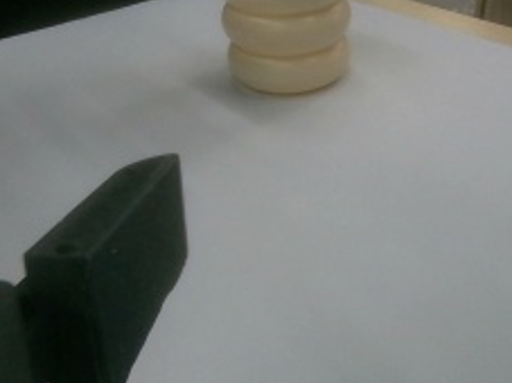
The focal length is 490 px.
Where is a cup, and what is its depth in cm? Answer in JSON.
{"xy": [287, 14], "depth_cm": 35.2}
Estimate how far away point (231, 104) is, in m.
0.381
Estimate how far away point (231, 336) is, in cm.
21.6
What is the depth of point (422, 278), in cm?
24.0
